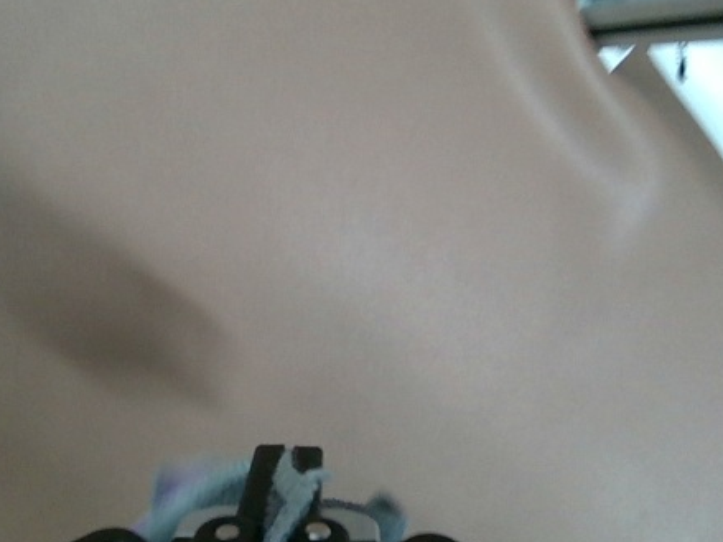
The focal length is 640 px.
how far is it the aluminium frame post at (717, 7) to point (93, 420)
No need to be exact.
49 cm
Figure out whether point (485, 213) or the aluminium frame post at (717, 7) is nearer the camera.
the aluminium frame post at (717, 7)
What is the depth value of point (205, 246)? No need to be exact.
46 cm
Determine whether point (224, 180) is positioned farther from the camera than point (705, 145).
no
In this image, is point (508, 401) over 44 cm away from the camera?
yes
